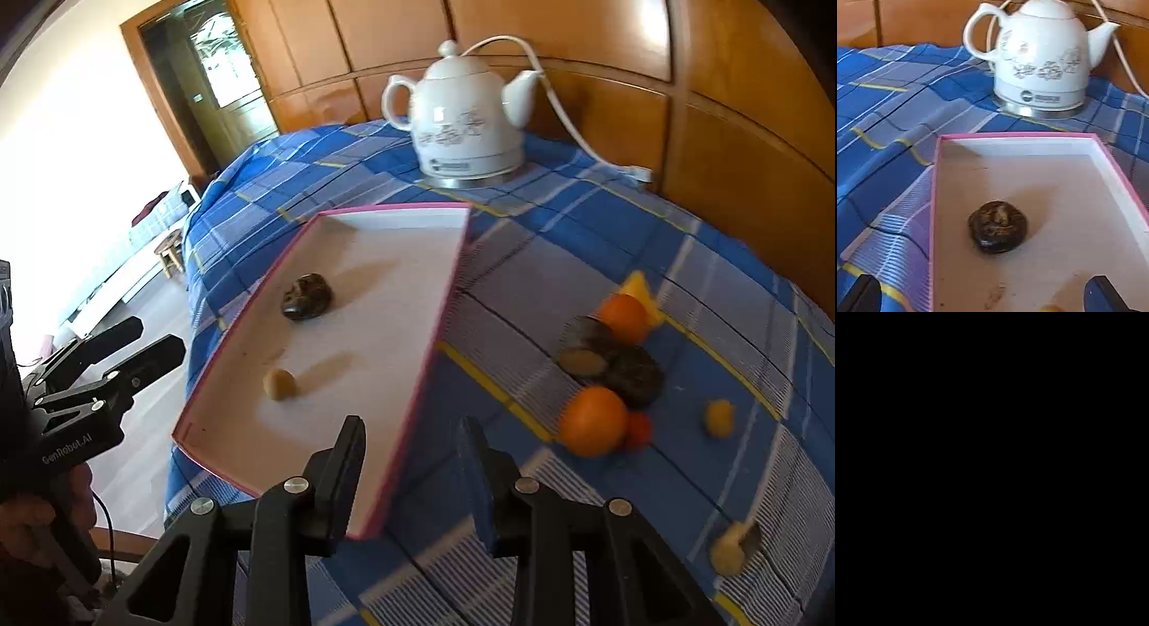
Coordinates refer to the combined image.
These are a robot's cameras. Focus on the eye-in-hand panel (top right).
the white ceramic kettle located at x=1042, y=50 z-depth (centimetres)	40
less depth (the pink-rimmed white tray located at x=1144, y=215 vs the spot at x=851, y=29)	pink-rimmed white tray located at x=1144, y=215
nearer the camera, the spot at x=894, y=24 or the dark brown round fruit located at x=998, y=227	dark brown round fruit located at x=998, y=227
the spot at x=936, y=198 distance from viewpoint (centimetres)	27
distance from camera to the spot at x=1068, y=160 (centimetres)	36
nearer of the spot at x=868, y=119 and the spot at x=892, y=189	spot at x=892, y=189
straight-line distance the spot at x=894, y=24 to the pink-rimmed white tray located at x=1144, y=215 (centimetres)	75
